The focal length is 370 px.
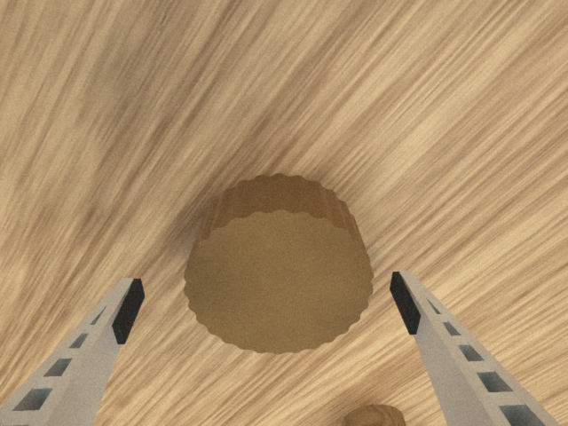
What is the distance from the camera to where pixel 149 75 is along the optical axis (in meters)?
0.107

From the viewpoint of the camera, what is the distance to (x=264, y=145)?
0.119m

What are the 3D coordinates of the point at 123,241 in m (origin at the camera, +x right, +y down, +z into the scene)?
(-0.060, 0.011, 0.137)

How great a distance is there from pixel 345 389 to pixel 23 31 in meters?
0.192

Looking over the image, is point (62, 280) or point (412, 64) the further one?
point (62, 280)

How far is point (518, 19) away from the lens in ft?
0.336

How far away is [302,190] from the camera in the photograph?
0.115 metres

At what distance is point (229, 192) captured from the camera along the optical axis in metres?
0.124

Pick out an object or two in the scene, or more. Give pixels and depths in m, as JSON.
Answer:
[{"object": "cap", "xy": [278, 266], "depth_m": 0.113}]

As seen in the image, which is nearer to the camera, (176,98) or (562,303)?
(176,98)

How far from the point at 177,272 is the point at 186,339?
0.125 ft

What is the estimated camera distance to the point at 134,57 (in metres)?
0.105

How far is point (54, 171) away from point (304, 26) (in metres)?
0.092

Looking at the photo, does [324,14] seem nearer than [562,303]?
Yes

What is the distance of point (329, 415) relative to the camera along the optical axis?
7.75 inches

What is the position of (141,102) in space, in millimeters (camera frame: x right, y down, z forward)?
(-43, -33, 111)

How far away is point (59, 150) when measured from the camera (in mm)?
118

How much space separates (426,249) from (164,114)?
4.18 inches
